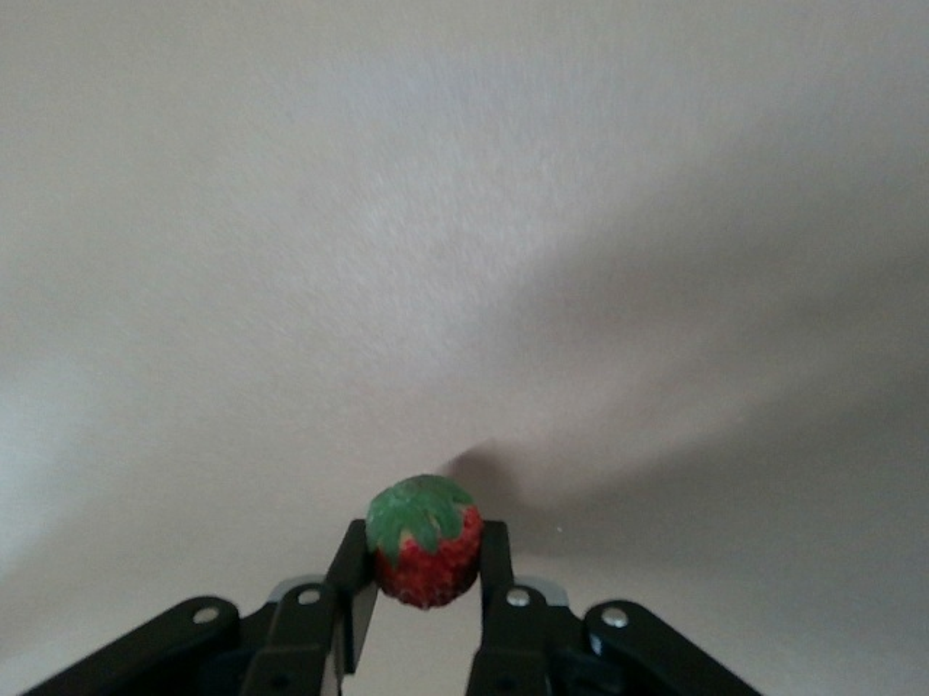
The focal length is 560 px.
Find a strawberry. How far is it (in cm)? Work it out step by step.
Position in the image: (424, 525)
Opposite edges: (411, 477), (442, 605)
Span in the image = sqrt((442 - 411)^2 + (605 - 477)^2) = 132 px
Real span: about 3.2 cm
Depth = focal length * real span / span in the image = 560 * 3.2 / 132 = 13.6 cm
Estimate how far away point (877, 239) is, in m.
0.133
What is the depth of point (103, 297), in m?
0.194
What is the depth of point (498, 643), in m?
0.102
